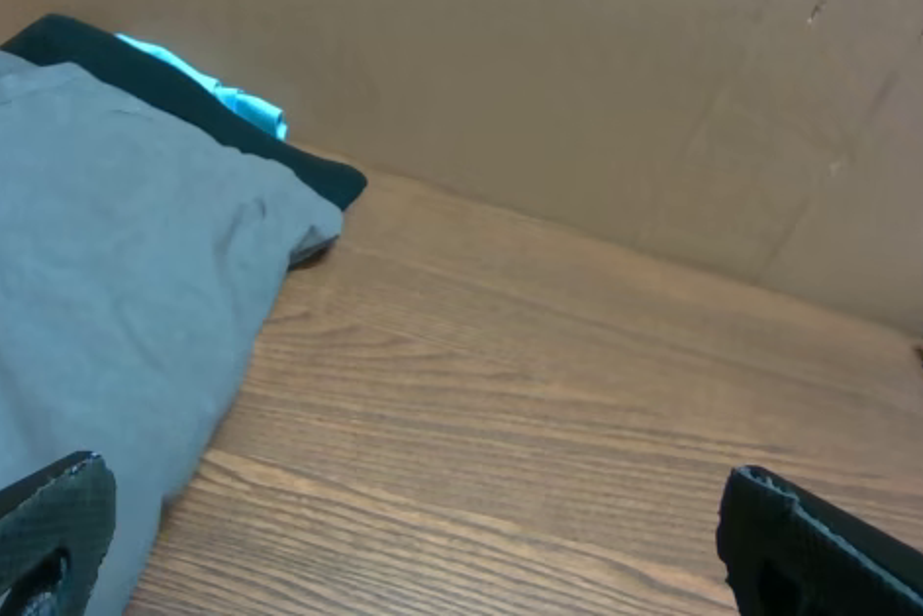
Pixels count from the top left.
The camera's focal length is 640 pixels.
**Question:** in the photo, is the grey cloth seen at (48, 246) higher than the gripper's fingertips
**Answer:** Yes.

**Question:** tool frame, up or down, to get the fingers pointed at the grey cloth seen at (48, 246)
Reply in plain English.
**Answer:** Move the gripper down.

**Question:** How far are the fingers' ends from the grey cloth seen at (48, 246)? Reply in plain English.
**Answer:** 10.7 in.

